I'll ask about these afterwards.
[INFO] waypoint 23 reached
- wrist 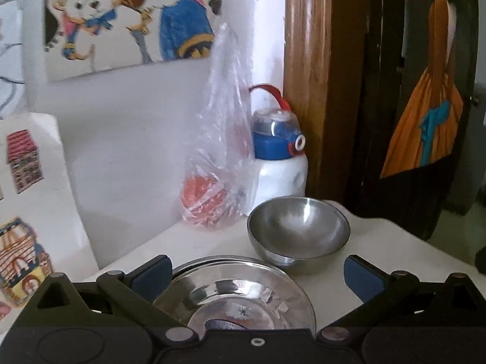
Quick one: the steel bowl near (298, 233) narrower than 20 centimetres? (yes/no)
yes
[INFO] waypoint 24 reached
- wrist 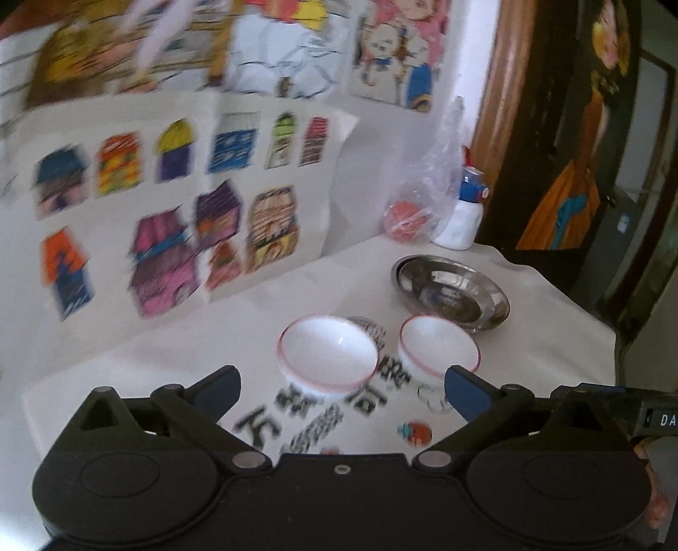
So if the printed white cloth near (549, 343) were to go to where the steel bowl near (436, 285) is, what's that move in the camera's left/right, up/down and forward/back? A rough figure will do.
17 centimetres to the left, 8 centimetres up, 5 centimetres forward
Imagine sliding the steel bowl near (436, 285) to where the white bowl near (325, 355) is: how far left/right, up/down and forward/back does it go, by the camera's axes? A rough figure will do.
15 centimetres to the left, 7 centimetres down, 15 centimetres back
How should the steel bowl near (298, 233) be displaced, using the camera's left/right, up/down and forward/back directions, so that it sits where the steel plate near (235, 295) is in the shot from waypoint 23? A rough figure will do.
8 centimetres to the left, 6 centimetres down, 8 centimetres back
